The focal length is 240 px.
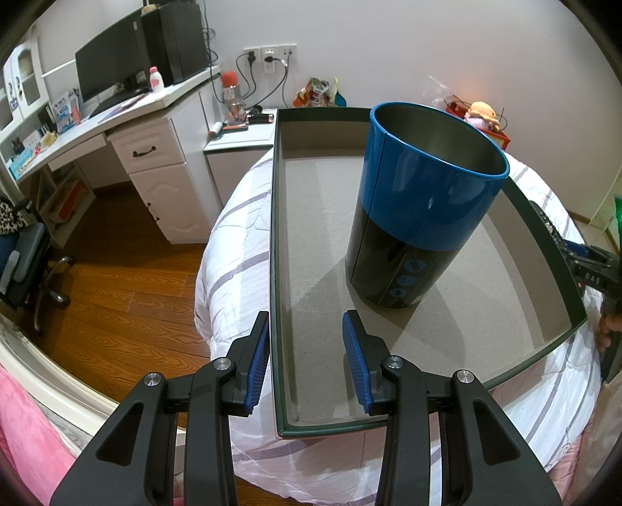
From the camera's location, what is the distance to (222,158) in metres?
0.861

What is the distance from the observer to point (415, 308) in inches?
5.95

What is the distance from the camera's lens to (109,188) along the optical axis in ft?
4.791

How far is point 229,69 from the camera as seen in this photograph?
2.757 feet

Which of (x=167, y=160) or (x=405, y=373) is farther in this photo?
(x=167, y=160)

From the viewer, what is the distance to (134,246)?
3.635ft

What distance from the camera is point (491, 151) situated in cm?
7.9

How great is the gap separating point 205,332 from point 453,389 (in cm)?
30.7

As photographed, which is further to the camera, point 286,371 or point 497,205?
point 497,205

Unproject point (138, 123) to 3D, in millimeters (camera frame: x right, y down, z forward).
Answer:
(-552, -439, 560)

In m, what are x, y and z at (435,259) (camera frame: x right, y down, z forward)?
(0.062, 0.001, 0.102)

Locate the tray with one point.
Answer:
(277, 234)

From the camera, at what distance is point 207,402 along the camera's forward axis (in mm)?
58

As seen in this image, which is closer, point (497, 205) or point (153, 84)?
point (497, 205)

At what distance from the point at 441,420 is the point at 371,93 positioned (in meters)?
1.230

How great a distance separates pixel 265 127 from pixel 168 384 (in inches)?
40.05

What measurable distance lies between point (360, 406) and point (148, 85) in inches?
42.08

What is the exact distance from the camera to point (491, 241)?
7.33 inches
